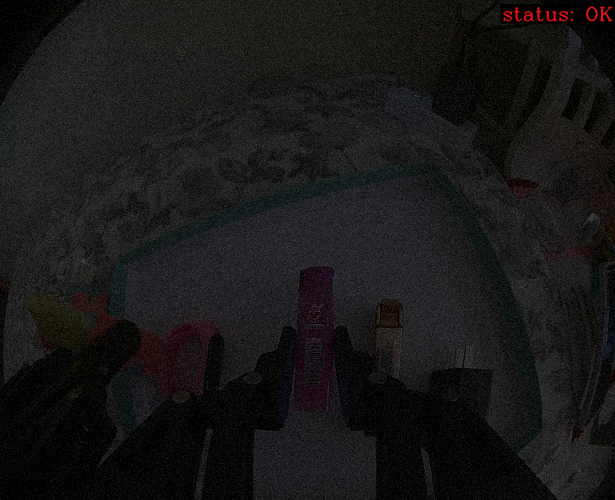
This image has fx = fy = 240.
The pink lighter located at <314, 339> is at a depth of 12 cm.
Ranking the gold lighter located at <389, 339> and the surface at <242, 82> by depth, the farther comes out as the surface at <242, 82>.
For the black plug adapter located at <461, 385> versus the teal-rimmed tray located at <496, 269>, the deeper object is the teal-rimmed tray.
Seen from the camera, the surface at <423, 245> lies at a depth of 17 cm.
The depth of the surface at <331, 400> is 11 cm.
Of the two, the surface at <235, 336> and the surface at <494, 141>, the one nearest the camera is the surface at <235, 336>.
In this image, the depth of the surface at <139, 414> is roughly 13 cm.
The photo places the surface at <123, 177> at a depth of 26 cm.
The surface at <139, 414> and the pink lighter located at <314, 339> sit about 16 cm from each other.
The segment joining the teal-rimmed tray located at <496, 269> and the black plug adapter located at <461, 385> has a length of 9 cm.
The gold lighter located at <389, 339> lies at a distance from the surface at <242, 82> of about 44 cm.
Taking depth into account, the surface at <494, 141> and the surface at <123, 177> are 58 cm apart.
